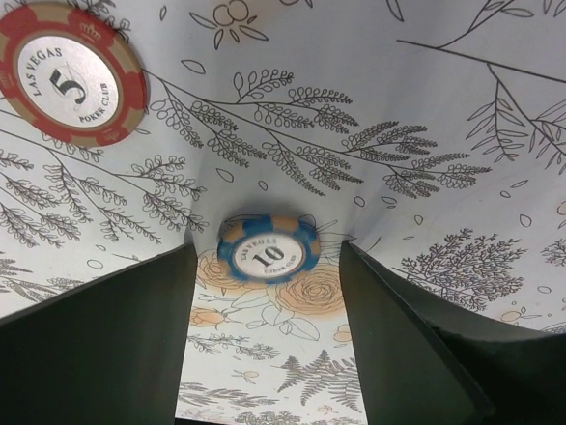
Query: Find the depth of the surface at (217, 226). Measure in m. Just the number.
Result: 0.14
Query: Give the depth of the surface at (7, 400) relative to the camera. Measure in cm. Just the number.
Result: 6
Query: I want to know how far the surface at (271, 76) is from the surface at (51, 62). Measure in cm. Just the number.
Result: 6
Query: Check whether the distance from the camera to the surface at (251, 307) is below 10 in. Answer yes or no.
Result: yes
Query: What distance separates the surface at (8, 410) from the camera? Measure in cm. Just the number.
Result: 6
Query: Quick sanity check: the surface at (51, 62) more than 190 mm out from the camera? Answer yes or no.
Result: no
